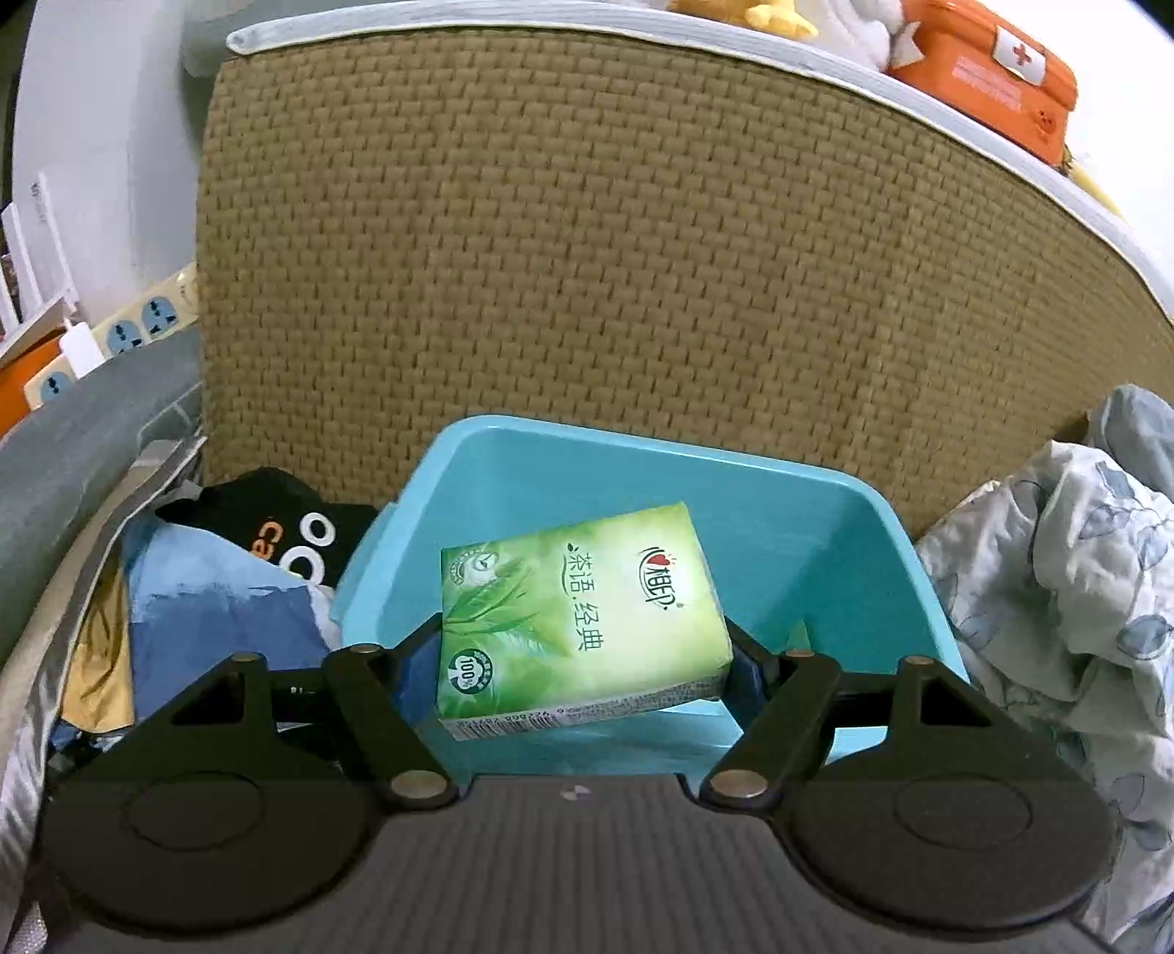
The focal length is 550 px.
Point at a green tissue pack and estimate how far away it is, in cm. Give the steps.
Pixel: (593, 621)
Edges: (441, 651), (715, 596)
Apparent size = √((715 − 441)² + (651 − 596)²) = 279 px
Real size ≈ 6.7 cm
Distance = focal length × real size / apparent size = 550 × 6.7 / 279 = 13.2 cm
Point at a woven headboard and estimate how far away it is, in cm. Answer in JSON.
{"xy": [577, 227], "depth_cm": 33.0}
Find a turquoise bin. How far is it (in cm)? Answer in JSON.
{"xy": [800, 544], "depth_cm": 32.2}
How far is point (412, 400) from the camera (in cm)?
38.5
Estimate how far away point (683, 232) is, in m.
0.331
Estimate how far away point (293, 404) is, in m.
0.391
